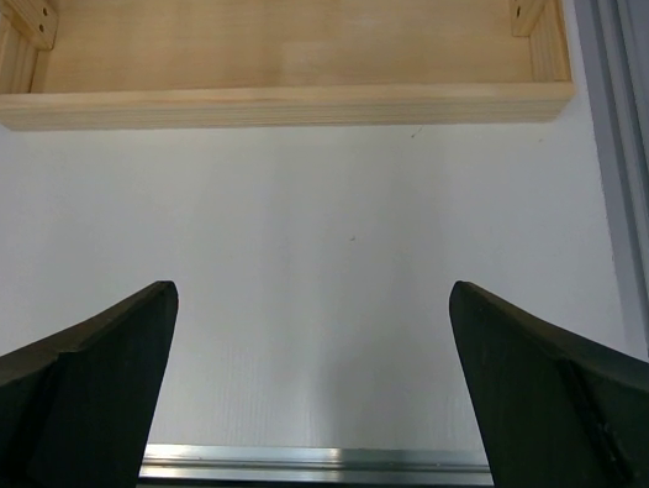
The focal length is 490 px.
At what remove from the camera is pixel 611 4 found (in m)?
0.53

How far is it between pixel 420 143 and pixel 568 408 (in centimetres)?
42.5

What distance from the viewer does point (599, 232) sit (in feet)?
1.50

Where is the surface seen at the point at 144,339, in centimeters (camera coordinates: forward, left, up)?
(12.3, 4.6, -2.4)

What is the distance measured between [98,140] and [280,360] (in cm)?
30.0

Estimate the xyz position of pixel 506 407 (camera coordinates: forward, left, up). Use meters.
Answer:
(0.108, -0.040, -0.036)

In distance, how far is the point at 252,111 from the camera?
46.7 centimetres

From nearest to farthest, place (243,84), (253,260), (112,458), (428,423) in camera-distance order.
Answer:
(112,458) → (428,423) → (253,260) → (243,84)

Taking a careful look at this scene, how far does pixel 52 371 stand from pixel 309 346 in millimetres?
372

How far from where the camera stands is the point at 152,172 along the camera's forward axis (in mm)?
492

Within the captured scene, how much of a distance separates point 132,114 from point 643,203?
1.682ft

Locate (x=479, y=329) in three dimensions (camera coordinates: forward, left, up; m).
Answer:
(0.125, -0.040, -0.022)

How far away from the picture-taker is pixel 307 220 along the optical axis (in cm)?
47.2

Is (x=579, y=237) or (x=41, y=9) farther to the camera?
(x=41, y=9)

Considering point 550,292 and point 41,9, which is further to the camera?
point 41,9

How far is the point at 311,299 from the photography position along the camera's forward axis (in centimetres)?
45.5

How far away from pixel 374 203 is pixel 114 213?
0.860ft

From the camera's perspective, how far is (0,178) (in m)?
0.50

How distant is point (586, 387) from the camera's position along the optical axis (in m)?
0.08

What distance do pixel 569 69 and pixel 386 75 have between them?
0.17m

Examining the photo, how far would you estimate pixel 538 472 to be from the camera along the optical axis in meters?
0.09

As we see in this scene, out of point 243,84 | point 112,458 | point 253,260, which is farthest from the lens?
point 243,84
